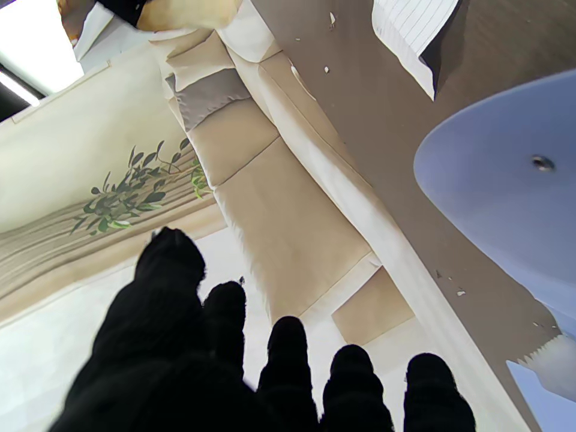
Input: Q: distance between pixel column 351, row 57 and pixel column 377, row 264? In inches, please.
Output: 12.9 inches
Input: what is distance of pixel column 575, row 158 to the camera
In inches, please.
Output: 2.9 inches
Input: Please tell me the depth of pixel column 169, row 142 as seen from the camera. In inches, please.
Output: 34.5 inches
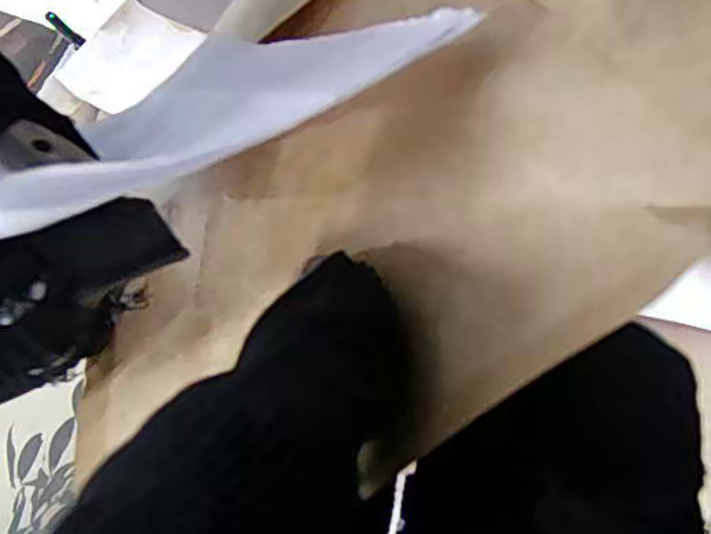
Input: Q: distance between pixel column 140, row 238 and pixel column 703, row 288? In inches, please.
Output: 18.9 inches
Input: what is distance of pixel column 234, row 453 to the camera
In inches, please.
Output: 2.8 inches
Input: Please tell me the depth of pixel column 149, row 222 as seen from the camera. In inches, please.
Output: 4.9 inches
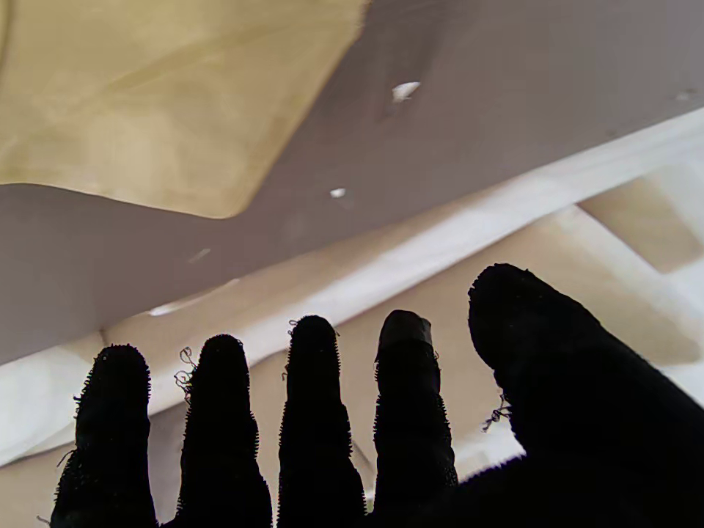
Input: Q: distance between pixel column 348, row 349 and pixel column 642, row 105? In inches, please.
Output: 16.8 inches
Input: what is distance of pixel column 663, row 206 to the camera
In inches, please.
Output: 21.2 inches
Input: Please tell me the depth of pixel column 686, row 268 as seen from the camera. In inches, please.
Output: 20.2 inches
